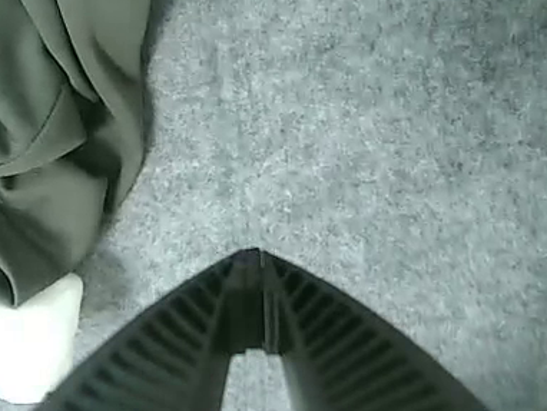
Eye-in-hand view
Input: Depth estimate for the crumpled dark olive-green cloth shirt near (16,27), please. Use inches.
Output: It's 8.8 in away.
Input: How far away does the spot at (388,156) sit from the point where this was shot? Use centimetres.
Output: I'd say 24.0 cm.
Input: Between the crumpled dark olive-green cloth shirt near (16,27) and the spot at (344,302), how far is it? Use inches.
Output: Roughly 6.7 in in a straight line.
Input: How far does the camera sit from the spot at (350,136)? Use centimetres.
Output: Close to 24.2 cm.
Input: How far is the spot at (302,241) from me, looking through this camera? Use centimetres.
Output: Maybe 25.1 cm.
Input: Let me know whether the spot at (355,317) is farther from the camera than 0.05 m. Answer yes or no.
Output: Yes.
